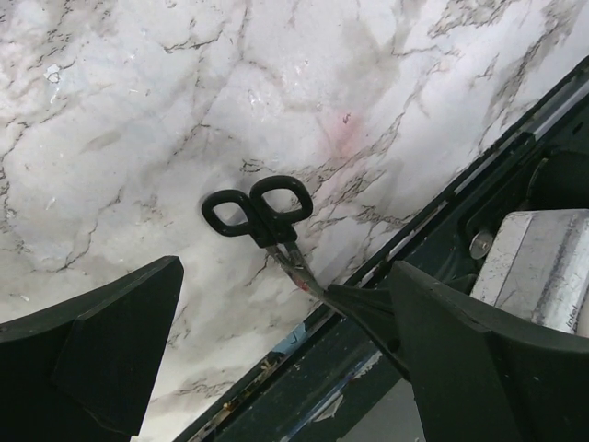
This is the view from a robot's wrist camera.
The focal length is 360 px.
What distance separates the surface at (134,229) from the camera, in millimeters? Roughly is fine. 194mm, roughly.
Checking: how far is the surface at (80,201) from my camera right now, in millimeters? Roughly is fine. The depth is 178mm.
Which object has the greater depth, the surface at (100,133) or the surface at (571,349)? Farther: the surface at (100,133)
